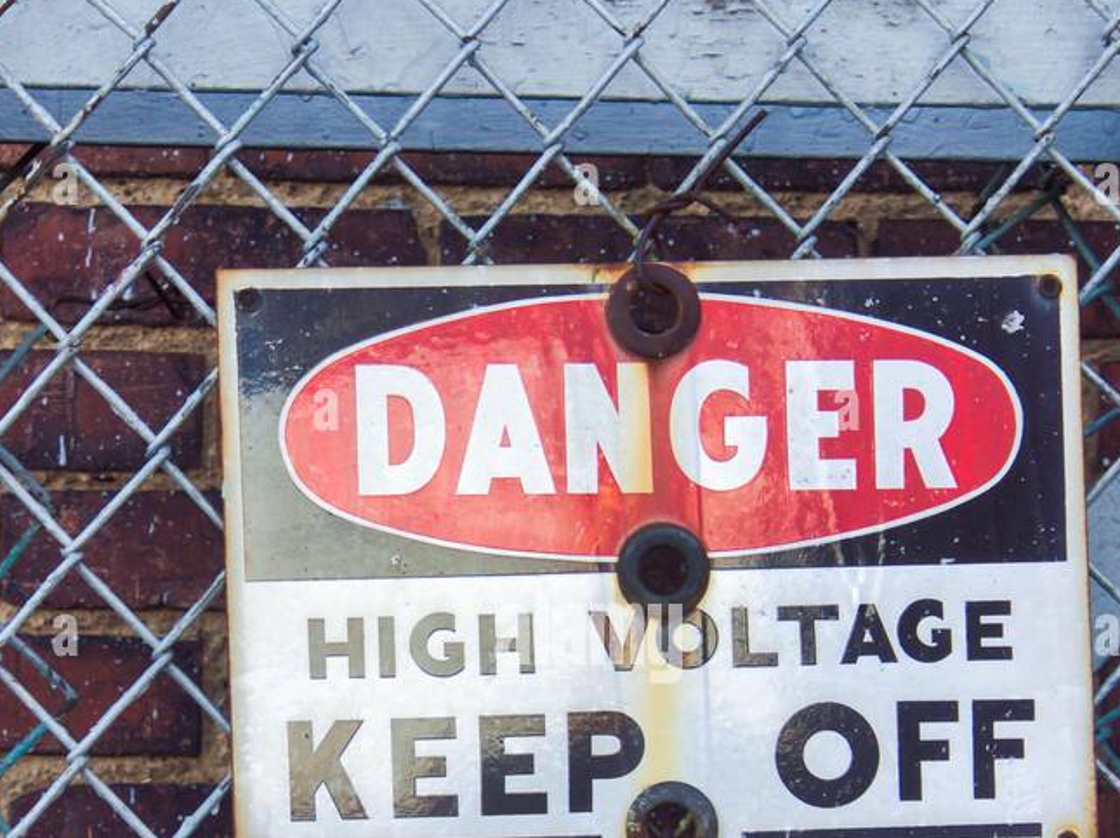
Checking: how far is the horizontal metal rail at column 598, row 52 from my camera right now?
Options: 2.58 m | 5.30 m | 1.26 m | 10.88 m
Answer:
1.26 m
